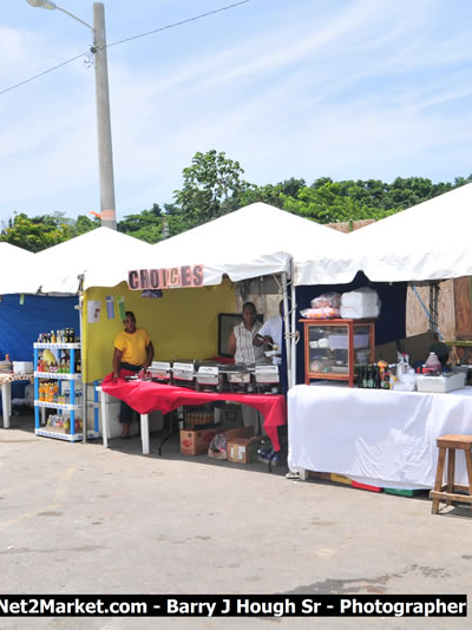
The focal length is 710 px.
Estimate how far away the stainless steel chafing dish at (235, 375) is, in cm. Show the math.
Opposite edges: (219, 372), (251, 378)
Actual size ≈ 37.6 cm
Size in the image = √((251 − 219)² + (378 − 372)²) = 33 px
Depth = focal length × actual size / size in the image = 710 × 37.6 / 33 = 809.0 cm
